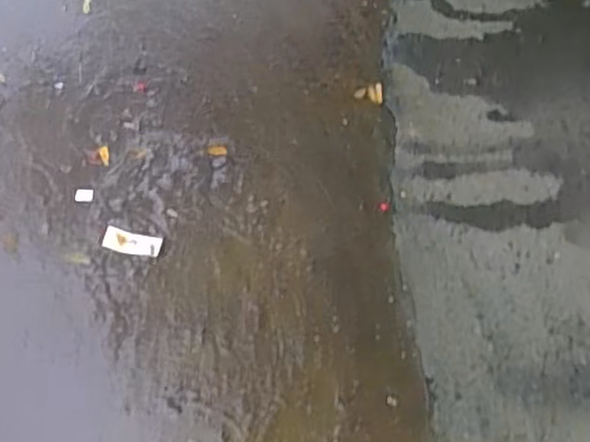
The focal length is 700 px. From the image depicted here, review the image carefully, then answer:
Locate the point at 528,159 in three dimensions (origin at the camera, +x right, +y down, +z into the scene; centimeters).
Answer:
(49.5, -13.1, 153.9)

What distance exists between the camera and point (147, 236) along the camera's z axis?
1406 millimetres

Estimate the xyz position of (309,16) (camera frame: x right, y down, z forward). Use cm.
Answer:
(3.6, -51.1, 174.7)

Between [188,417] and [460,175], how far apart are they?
29.76 inches

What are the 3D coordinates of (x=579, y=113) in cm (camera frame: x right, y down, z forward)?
(62.1, -23.6, 159.0)

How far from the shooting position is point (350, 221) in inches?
57.77

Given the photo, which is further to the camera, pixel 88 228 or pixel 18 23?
pixel 18 23

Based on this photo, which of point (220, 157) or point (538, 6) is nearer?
point (220, 157)

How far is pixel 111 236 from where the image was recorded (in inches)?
55.09

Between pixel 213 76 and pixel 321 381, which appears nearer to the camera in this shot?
pixel 321 381

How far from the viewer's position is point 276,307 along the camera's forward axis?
136.1cm

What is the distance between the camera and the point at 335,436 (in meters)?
1.261

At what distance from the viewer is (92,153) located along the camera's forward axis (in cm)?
148.5

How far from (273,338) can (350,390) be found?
17.0 cm

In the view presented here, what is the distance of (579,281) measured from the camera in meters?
1.416

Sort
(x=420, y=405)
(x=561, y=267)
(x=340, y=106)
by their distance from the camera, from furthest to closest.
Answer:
(x=340, y=106) → (x=561, y=267) → (x=420, y=405)

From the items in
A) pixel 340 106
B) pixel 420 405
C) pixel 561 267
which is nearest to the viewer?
pixel 420 405

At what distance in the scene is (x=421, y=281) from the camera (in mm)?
1392

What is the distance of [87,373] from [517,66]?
1.161 metres

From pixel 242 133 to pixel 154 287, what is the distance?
416 millimetres

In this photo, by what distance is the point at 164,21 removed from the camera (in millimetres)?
1710

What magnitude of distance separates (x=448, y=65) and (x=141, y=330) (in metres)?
0.927

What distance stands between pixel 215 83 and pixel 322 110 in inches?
10.16
